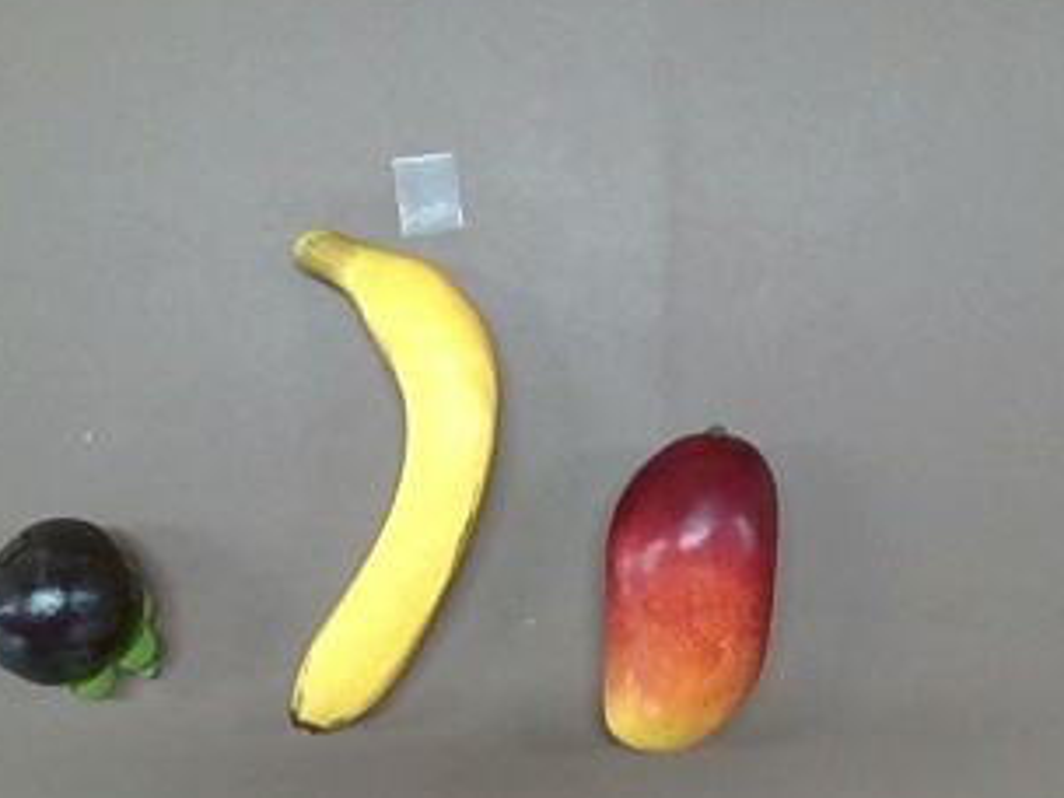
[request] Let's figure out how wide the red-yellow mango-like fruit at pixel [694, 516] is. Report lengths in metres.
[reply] 0.059 metres
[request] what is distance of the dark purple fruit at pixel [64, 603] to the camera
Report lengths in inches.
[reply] 19.2 inches
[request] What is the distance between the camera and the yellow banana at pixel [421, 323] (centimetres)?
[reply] 50.2 centimetres
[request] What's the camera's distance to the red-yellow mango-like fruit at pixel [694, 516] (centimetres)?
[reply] 48.3 centimetres
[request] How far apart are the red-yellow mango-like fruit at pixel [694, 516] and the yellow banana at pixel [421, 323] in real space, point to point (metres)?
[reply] 0.124 metres
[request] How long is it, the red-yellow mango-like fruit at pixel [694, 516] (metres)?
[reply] 0.115 metres
